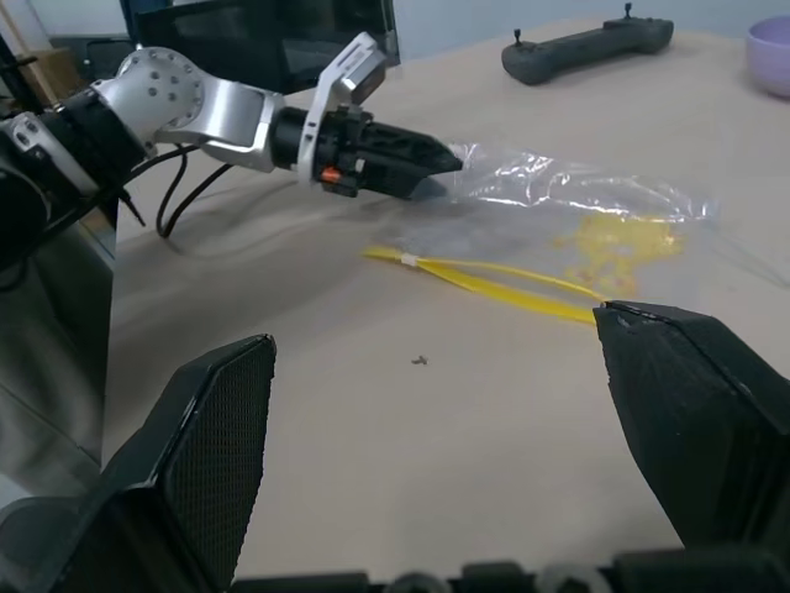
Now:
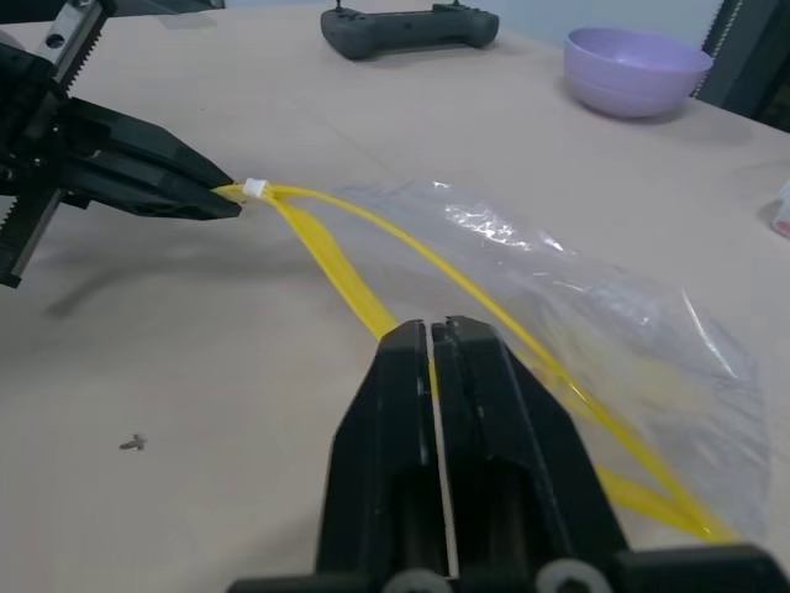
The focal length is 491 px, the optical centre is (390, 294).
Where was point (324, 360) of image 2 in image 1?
[540, 312]
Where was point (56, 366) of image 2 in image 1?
[361, 317]
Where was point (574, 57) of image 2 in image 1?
[758, 49]
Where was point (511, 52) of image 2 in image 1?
[687, 53]
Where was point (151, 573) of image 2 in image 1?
[445, 429]
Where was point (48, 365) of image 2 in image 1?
[357, 316]
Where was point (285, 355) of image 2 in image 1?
[511, 310]
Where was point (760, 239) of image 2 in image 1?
out of view
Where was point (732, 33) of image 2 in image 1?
out of view
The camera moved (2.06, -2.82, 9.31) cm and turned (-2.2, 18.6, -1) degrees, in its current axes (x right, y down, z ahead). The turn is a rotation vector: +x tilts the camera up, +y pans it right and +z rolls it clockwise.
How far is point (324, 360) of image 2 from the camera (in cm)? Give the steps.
Match in image 1: (540, 312)
Lens distortion: small
Corrected for the turn = (540, 312) rotated by (2.2, -18.6, 1) degrees = (376, 294)
Parallax in y = 294 - 360 = -66 px
Pixels from centre = 294 - 294 = 0 px
Depth = (focal length × move down - pixels from centre × move ahead) / parallax = (491 × (-2.82) - 0 × 9.31) / (-66) = (-1384.62 - 0) / (-66) = -1384.62 / (-66) = 21.0 cm
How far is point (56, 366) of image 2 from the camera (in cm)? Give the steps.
Match in image 1: (361, 317)
Lens distortion: small
Corrected for the turn = (361, 317) rotated by (2.2, -18.6, 1) degrees = (192, 297)
Parallax in x = 192 - 56 = 136 px
Pixels from centre = 192 - 390 = -198 px
Depth = (focal length × move right - pixels from centre × move ahead) / parallax = (491 × 2.06 - (-198) × 9.31) / 136 = (1011.46 - (-1843.38)) / 136 = 2854.84 / 136 = 21.0 cm
